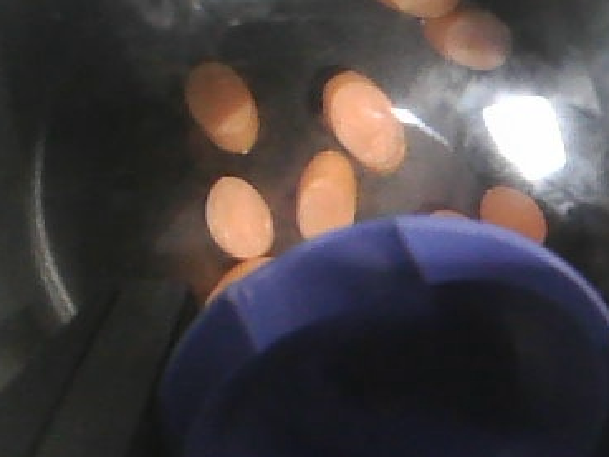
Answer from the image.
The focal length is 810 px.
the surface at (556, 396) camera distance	4 inches
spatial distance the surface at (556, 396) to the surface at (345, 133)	6 inches
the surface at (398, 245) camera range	3 inches
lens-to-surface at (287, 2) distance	8 inches
